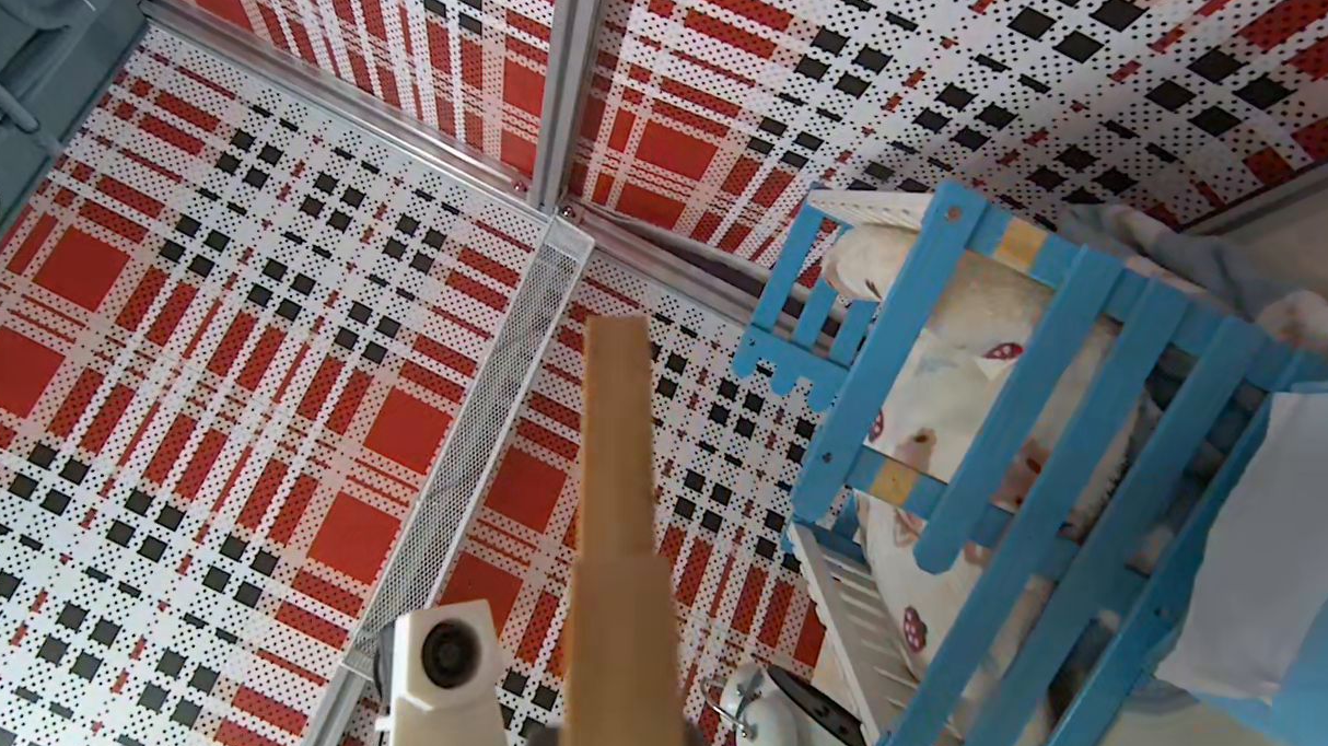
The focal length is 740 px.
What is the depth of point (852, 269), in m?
0.494
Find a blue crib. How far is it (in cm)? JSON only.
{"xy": [1185, 349], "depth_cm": 36.1}
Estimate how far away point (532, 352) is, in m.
0.770
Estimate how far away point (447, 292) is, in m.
0.806
